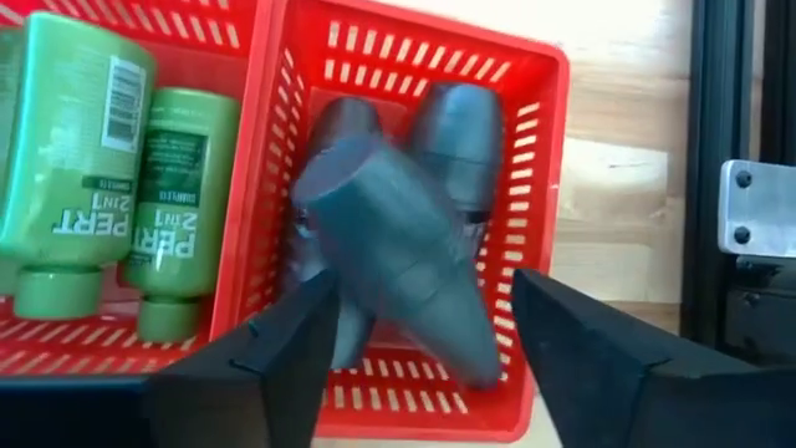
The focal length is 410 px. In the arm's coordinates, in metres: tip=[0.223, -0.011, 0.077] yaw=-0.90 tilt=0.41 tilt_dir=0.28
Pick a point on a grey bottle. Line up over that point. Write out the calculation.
Grey bottle: pixel (398, 261)
Spot straight below the gripper: (424, 286)
Error right in the picture: about -0.009 m
Error up in the picture: about 0.008 m
Picture right, in the arm's axes = (cos(yaw), sin(yaw)) = (cos(-0.90), sin(-0.90)) = (0.622, -0.783)
Picture up, in the arm's axes = (-sin(yaw), cos(yaw)) = (0.783, 0.622)
Move = error right * picture right + error up * picture up = -0.009 * (0.622, -0.783) + 0.008 * (0.783, 0.622) = (0.001, 0.012) m
Target = tip + move = (0.223, -0.011) + (0.001, 0.012) = (0.224, 0.001) m
Distance to move = sqrt(0.001^2 + 0.012^2) = 0.012 m
Lined up before moving (within 0.02 m)? 0.012 < 0.02, so yes
